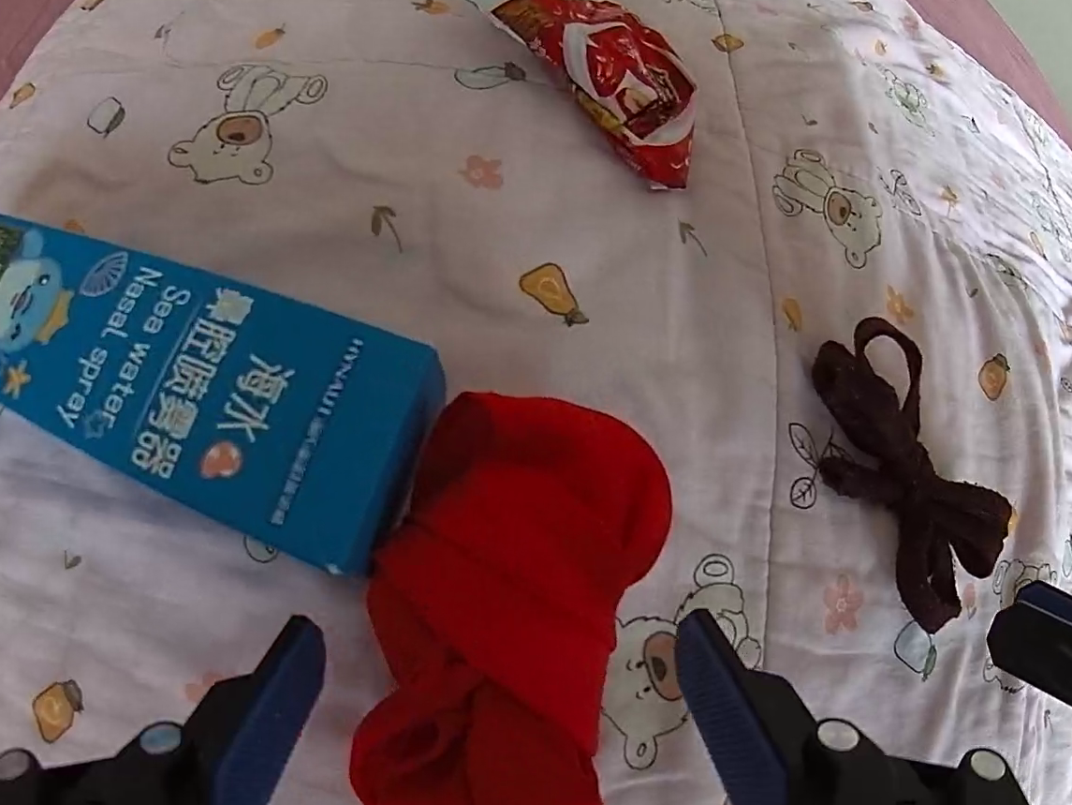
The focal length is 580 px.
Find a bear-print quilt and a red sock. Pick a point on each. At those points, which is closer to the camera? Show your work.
Bear-print quilt: pixel (331, 156), depth ≈ 15.7 cm
Red sock: pixel (509, 596), depth ≈ 10.1 cm
Depths: 10.1 < 15.7
Answer: red sock
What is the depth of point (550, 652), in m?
0.102
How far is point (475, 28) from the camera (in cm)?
17.9
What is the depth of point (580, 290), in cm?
16.0
